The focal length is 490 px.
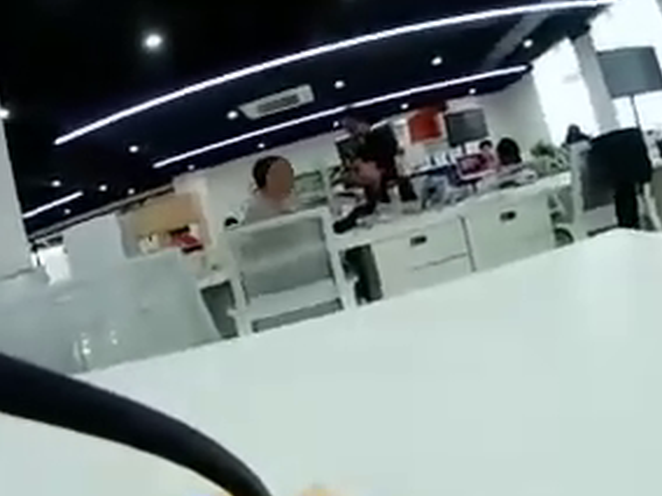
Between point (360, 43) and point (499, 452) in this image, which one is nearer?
point (499, 452)

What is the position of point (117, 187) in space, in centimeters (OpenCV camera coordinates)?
(-215.2, -63.2, 466.1)

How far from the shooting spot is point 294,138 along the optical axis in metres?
5.070

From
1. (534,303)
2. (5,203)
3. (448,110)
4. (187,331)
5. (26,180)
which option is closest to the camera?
(534,303)

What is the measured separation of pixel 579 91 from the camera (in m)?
5.107

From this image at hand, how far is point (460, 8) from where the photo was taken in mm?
4753

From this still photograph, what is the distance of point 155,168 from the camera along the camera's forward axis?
15.435 ft

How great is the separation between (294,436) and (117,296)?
0.706m

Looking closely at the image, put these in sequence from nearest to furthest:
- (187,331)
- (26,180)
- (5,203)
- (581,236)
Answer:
(187,331) < (581,236) < (5,203) < (26,180)

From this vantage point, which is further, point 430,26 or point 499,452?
point 430,26

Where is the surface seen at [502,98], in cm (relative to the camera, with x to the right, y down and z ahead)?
(205.0, -174.7, 539.9)

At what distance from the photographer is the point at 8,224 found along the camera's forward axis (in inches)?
105.61

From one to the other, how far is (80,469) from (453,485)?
297 mm

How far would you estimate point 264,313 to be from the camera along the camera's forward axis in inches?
73.55

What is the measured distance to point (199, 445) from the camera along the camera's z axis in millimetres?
79

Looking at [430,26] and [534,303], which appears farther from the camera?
[430,26]

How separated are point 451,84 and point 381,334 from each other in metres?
5.108

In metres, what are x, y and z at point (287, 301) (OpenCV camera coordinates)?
(-0.167, 0.210, 1.914)

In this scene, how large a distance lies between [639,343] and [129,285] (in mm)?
886

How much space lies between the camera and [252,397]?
1.439 ft

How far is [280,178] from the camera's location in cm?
293.5

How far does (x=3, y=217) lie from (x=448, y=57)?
4586 millimetres

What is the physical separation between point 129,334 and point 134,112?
418.7 centimetres
